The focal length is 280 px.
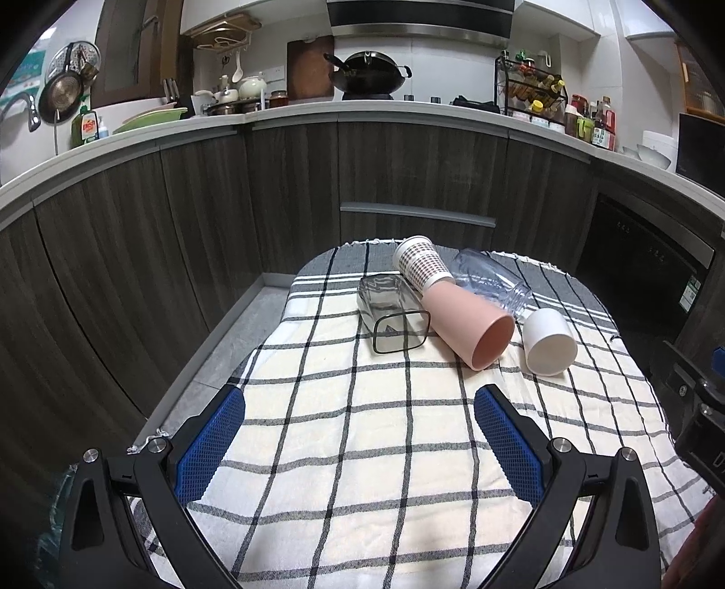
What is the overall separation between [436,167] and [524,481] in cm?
99.0

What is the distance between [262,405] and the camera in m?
0.260

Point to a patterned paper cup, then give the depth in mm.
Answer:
(422, 263), 399 mm

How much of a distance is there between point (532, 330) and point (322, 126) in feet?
3.056

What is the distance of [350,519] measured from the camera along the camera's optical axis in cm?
17.0

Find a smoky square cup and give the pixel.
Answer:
(392,313)

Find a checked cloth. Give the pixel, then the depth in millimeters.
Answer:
(363, 453), 221 millimeters

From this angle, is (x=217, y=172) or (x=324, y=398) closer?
(x=324, y=398)

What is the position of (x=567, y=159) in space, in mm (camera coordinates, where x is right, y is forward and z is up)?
(761, 693, 539)

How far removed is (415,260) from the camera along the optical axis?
408 millimetres

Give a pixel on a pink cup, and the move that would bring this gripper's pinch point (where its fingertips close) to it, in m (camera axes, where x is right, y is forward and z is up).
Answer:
(471, 324), offset (0.118, 0.144, 0.017)

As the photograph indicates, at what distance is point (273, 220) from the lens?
3.616 feet

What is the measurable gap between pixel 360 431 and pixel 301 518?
100mm

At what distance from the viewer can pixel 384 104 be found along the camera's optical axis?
2.426 feet

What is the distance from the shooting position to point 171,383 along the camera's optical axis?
2.374ft

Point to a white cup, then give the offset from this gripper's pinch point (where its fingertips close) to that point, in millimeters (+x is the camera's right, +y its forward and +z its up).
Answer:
(549, 342), offset (217, 130, -5)

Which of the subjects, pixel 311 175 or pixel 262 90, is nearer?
pixel 311 175

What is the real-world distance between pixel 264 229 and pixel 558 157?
1229mm

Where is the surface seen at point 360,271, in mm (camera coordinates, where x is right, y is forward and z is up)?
(3, 482, 62)

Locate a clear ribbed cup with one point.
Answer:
(494, 281)

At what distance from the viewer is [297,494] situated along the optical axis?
18.6cm

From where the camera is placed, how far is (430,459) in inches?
8.45

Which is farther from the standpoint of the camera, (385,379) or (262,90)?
(262,90)
